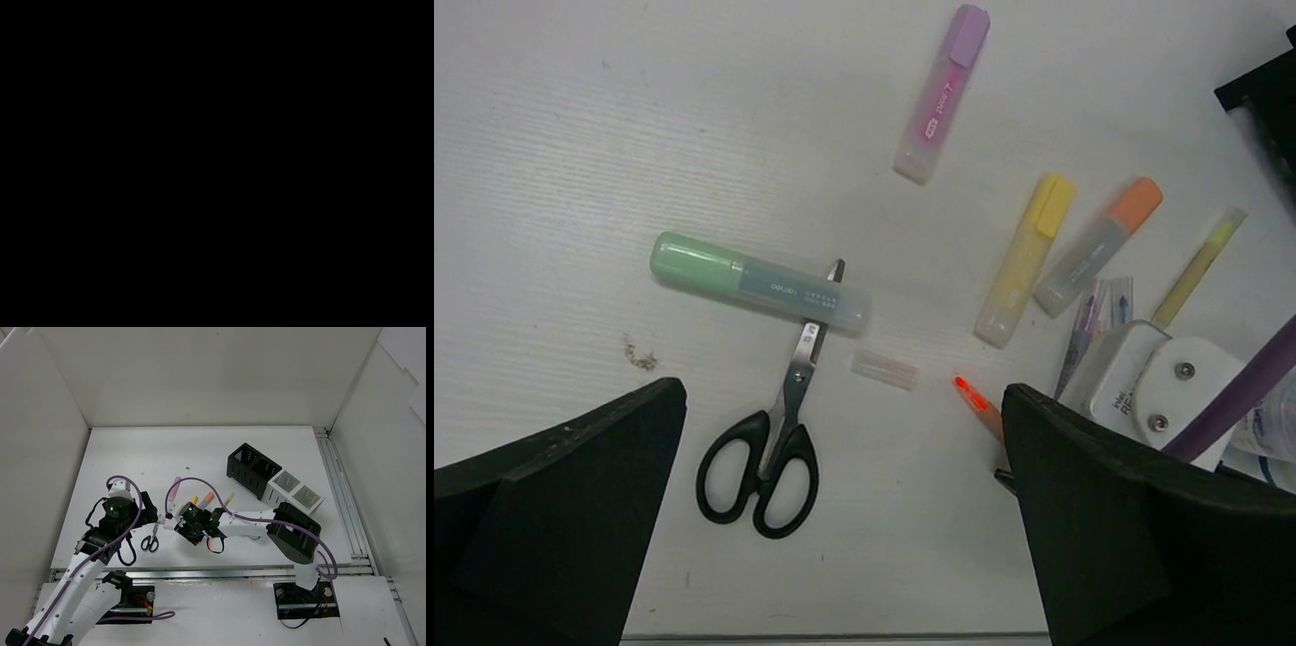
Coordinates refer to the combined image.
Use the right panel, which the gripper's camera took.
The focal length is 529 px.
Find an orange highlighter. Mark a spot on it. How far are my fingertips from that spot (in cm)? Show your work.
Where the fingertips would meet: pixel (840, 391), depth ≈ 14.9 cm
Orange highlighter: pixel (1097, 245), depth ≈ 33.9 cm
Ahead = object depth - fingertip depth = 33.9 - 14.9 = 19.0 cm
Right of the fingertips ≈ 15.9 cm
Down from the fingertips ≈ -7.2 cm
Straight-line distance = √(ahead² + right² + down²) = √(19.0² + 15.9² + (-7.2)²) = 25.8 cm
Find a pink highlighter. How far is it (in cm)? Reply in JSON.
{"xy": [942, 92], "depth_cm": 31.6}
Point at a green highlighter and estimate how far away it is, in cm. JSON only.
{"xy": [758, 281], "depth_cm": 27.5}
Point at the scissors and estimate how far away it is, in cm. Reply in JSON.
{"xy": [772, 451], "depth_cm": 28.4}
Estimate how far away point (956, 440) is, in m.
0.32
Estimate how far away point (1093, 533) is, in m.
0.09
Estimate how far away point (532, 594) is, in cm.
8.3
